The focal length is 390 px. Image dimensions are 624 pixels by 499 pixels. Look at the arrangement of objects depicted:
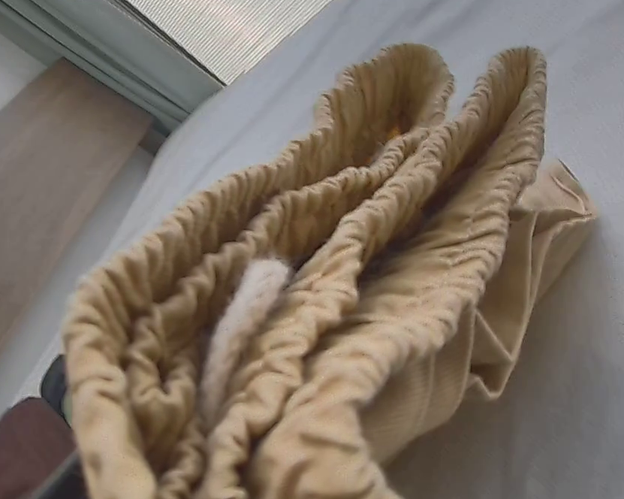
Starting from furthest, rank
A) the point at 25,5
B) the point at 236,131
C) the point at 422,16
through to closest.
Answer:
the point at 25,5 → the point at 236,131 → the point at 422,16

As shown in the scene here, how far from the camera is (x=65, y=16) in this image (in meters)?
0.841

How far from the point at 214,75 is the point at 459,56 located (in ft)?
3.215

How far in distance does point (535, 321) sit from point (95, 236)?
1.026 meters

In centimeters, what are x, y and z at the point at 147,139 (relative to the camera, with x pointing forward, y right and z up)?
(116.9, -53.6, 35.9)

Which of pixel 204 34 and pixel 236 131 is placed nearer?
pixel 236 131

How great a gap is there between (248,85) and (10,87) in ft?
2.569

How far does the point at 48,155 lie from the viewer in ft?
2.904

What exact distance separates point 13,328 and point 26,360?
81 millimetres

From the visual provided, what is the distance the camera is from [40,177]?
85.4cm

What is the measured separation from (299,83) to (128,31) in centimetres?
69.8

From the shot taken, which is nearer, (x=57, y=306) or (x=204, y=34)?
(x=57, y=306)

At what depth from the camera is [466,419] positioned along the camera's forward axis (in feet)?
0.563

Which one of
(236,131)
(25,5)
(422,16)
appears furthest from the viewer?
(25,5)

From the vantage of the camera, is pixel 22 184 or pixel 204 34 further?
pixel 204 34

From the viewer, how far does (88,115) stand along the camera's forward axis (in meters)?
1.008

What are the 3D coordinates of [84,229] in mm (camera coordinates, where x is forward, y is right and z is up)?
(921, -600, 39)

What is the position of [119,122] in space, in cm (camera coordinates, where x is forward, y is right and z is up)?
(107.8, -59.8, 39.4)

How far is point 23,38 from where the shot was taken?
2.956 feet

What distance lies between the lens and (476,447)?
16.0 centimetres

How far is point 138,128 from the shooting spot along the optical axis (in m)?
1.119

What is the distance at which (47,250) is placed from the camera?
2.699 ft

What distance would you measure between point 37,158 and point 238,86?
0.593 metres
